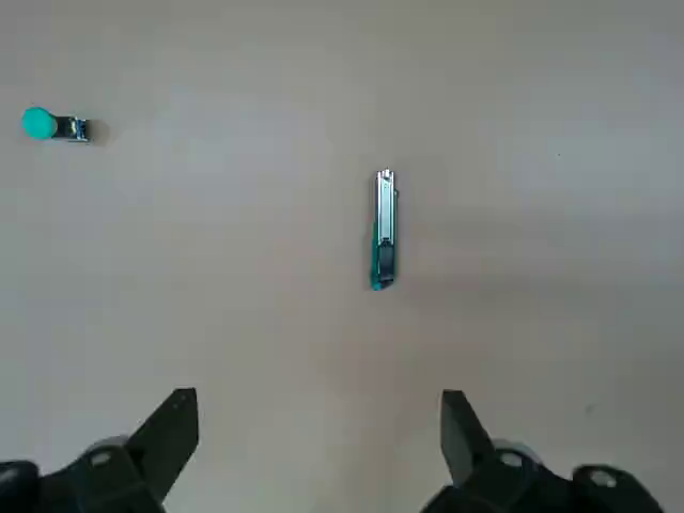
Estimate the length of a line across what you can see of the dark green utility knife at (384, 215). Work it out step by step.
Physical span ~ 16.8 cm
Endpoints: (383, 288), (386, 169)
Apparent span = sqrt((386 - 383)**2 + (288 - 169)**2) = 119 px
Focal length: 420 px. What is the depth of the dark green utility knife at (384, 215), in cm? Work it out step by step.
Depth = focal length * physical span / apparent span = 420 * 16.8 / 119 = 59.3 cm
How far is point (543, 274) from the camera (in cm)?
60.3
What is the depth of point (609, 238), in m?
0.59
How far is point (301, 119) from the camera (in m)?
0.57
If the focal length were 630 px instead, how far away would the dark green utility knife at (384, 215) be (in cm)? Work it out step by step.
Depth = focal length * physical span / apparent span = 630 * 16.8 / 119 = 88.9 cm
